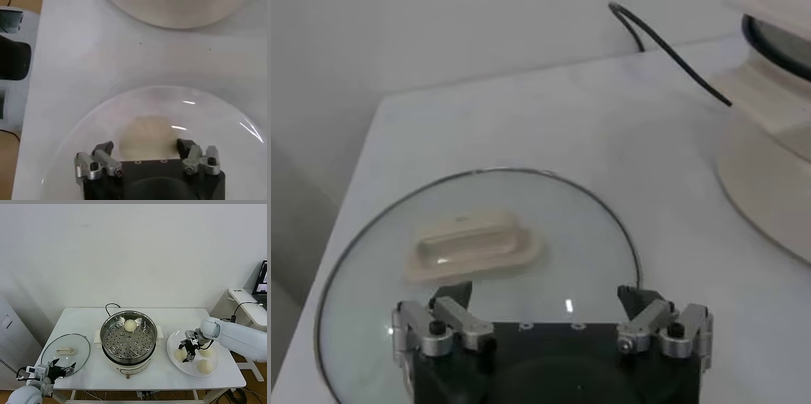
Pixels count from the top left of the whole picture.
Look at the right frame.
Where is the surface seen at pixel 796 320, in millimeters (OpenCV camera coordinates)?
(179, 83, 259)

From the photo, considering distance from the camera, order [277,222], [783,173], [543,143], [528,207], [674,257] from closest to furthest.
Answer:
[783,173], [674,257], [528,207], [543,143], [277,222]

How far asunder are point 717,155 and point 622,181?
0.10 m

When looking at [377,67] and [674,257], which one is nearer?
[674,257]

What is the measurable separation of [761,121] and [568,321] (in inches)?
7.39

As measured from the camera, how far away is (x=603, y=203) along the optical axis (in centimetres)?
35.7

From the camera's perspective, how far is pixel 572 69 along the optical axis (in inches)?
23.22

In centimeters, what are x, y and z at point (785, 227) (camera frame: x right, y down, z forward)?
(19.1, 2.0, 28.8)

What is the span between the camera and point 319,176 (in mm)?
633

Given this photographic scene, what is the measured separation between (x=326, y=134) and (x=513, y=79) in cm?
32.6

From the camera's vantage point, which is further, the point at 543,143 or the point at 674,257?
the point at 543,143

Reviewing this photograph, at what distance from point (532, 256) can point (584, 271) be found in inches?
1.84

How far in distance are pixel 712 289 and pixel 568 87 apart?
1.212 feet

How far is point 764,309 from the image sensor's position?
267 mm

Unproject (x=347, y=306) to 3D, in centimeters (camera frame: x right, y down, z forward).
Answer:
(-16.4, 8.9, 29.8)

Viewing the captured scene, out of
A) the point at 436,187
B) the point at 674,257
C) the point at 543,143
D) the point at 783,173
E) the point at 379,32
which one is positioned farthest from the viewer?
the point at 379,32

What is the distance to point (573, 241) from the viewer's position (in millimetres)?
329

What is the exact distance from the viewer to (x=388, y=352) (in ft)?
0.87

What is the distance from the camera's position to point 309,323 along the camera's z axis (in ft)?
0.95

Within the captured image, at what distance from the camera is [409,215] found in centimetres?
37.1

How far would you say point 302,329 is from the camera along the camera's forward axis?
28.7 cm

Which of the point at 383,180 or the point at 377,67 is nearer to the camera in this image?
the point at 383,180

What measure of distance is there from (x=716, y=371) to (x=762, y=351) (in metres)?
0.04
